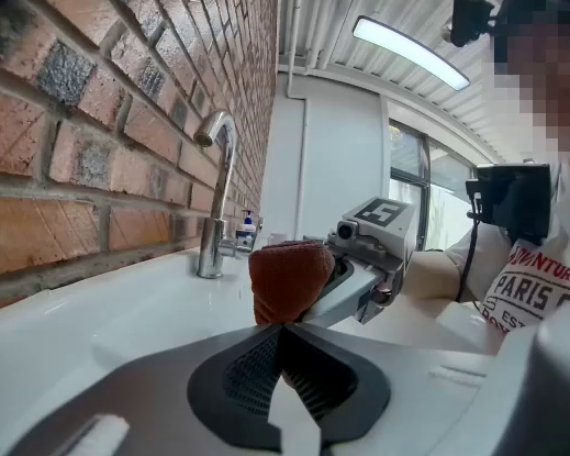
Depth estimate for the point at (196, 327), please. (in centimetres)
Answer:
Its depth is about 14.7 centimetres.
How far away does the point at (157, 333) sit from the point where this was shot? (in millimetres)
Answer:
About 113 millimetres from the camera.
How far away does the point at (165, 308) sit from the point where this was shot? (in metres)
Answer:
Roughly 0.152 metres from the viewpoint.
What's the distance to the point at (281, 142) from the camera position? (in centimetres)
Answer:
Roughly 137.9 centimetres.
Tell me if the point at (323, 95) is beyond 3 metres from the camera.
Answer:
no
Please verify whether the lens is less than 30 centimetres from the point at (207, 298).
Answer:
yes
